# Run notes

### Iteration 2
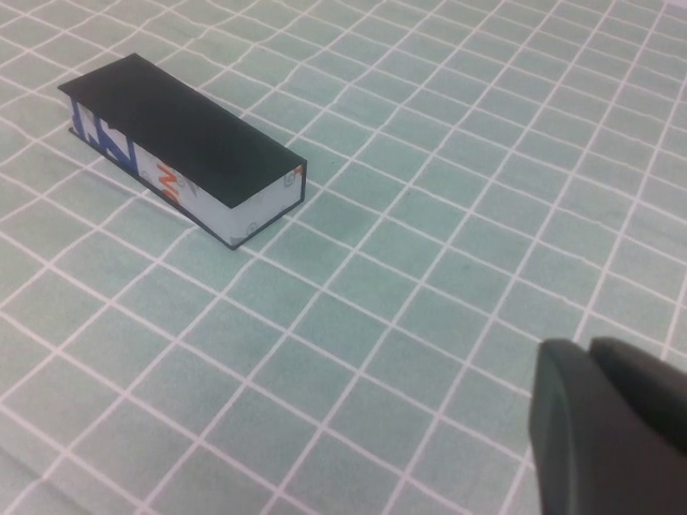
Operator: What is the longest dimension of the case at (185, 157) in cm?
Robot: 17.3 cm, roughly.

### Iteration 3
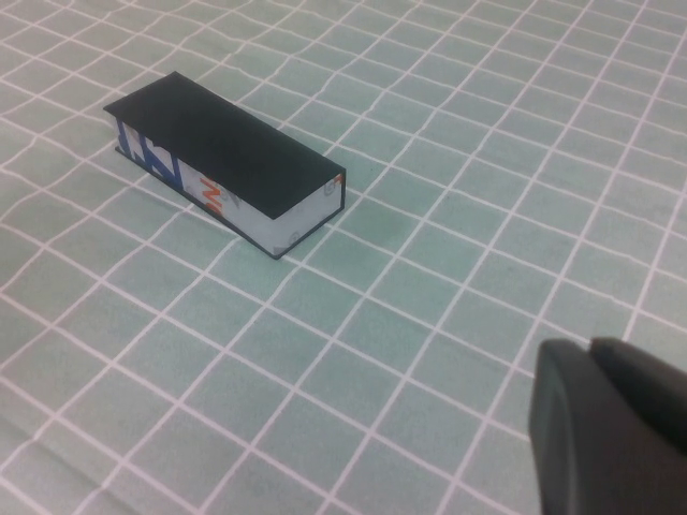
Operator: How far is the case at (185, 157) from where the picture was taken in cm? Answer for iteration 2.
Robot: About 41.8 cm from the camera.
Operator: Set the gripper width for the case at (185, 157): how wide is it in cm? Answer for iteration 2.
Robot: About 7.5 cm, judging by the image.
